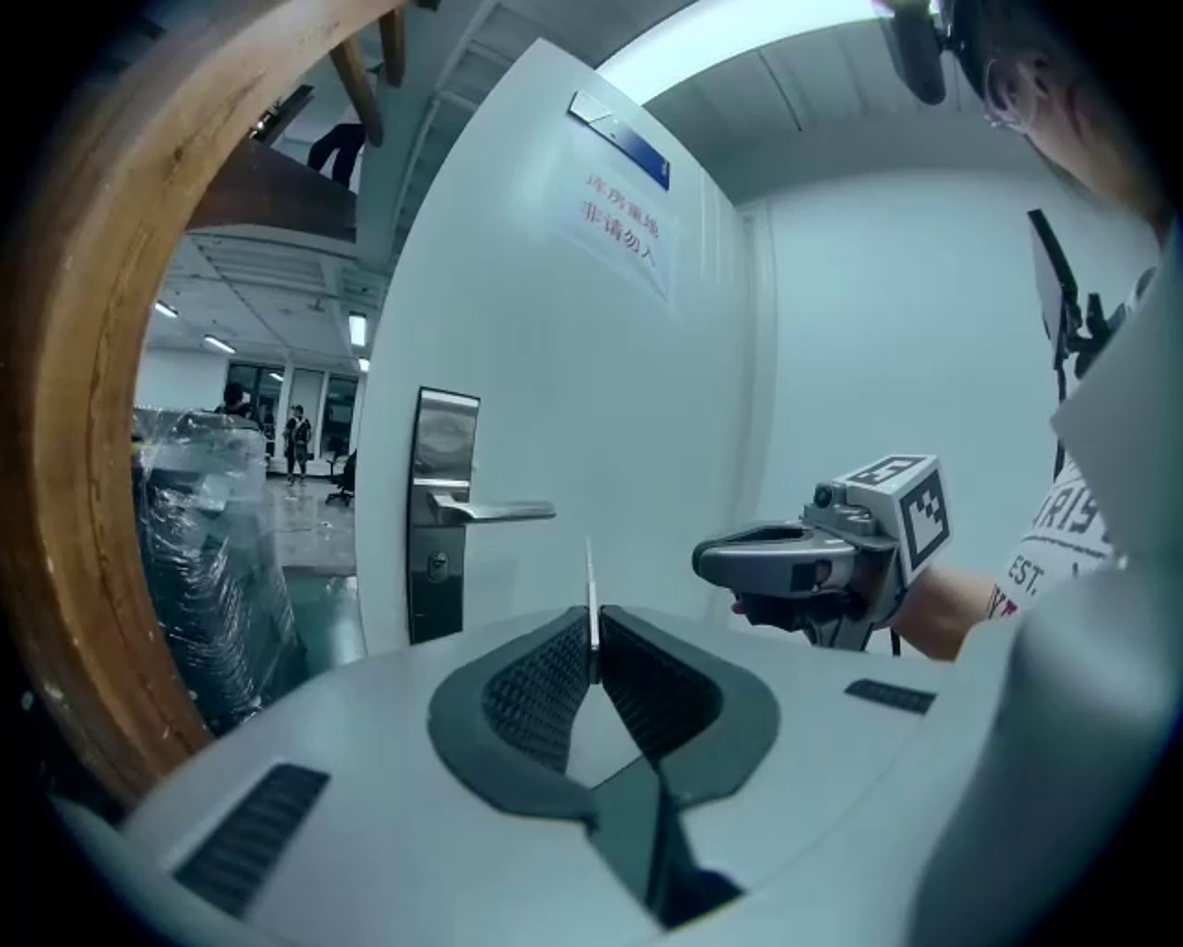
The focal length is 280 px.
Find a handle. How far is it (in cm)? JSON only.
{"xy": [453, 511], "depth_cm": 26.6}
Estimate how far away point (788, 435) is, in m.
0.720
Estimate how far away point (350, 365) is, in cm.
358.4
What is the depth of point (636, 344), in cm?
47.8
